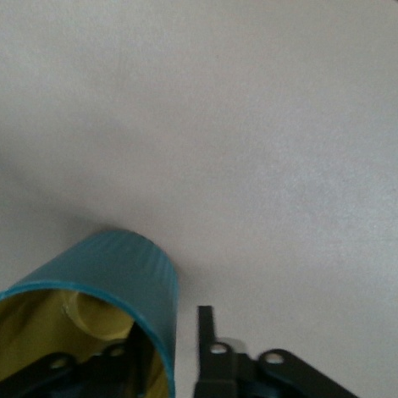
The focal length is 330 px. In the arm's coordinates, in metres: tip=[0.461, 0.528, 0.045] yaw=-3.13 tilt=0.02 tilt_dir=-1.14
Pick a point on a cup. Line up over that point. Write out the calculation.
Cup: at (106, 271)
Going straight down, the gripper lands at: (175, 324)
Offset right in the picture ~ -0.027 m
Offset up in the picture ~ 0.035 m
Picture right, in the arm's axes = (cos(yaw), sin(yaw)) = (cos(-3.13), sin(-3.13)) = (-1.000, -0.012)
Picture up, in the arm's axes = (-sin(yaw), cos(yaw)) = (0.012, -1.000)
Move = offset right * picture right + offset up * picture up = -0.027 * (-1.000, -0.012) + 0.035 * (0.012, -1.000) = (0.027, -0.035) m
Goal = tip + move = (0.461, 0.528) + (0.027, -0.035) = (0.488, 0.493) m
Length of the move = sqrt(0.027**2 + (-0.035)**2) = 0.044 m
Already lined up (within 0.02 m)? 0.044 >= 0.02, so no
